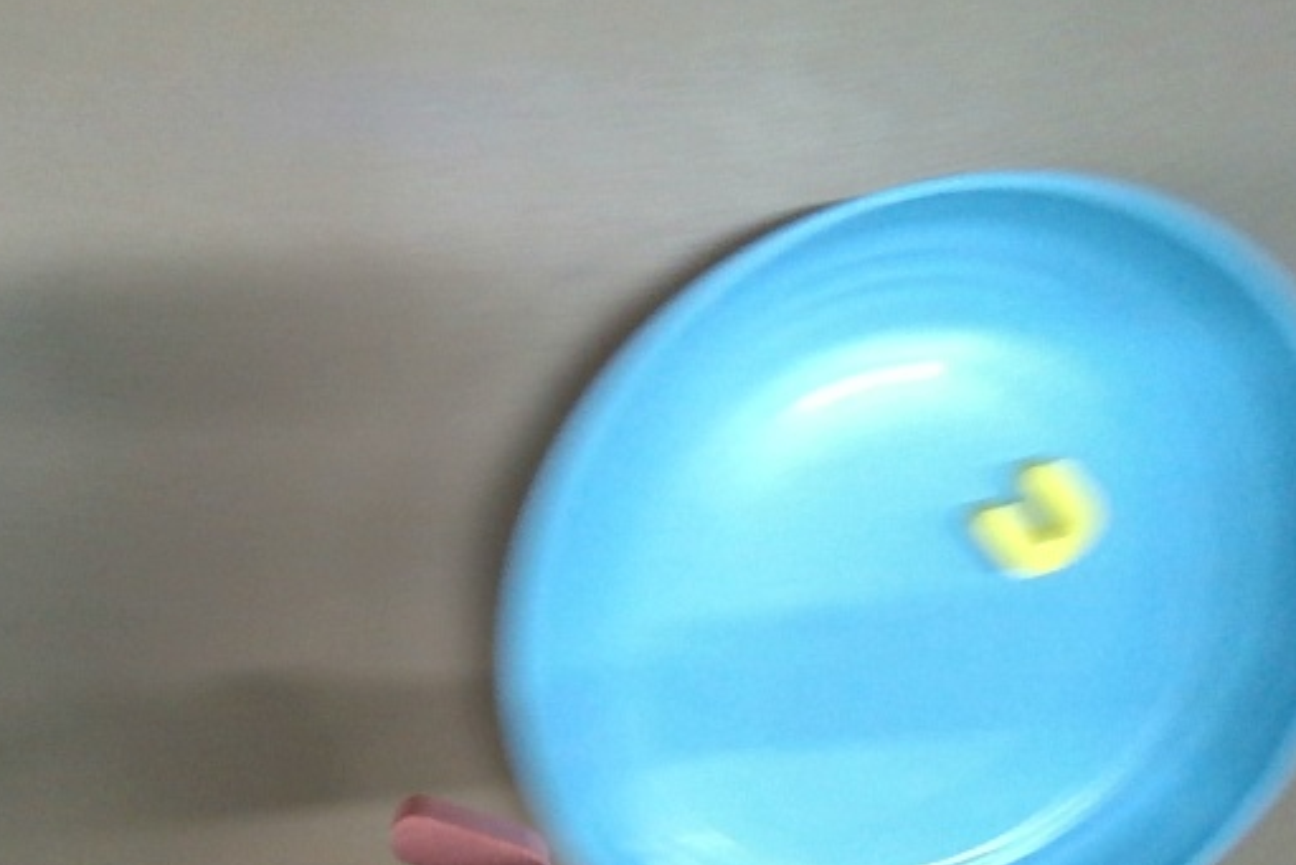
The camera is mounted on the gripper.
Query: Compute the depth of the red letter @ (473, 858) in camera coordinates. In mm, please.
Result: approx. 146 millimeters
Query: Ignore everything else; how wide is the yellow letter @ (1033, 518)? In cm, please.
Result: approx. 2.0 centimeters
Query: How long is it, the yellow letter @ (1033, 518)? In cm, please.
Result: approx. 2.9 centimeters
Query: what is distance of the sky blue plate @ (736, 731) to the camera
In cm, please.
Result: approx. 24.3 centimeters
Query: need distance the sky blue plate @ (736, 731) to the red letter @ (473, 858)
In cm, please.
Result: approx. 11.3 centimeters
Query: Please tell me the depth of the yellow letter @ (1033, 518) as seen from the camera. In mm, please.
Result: approx. 229 millimeters
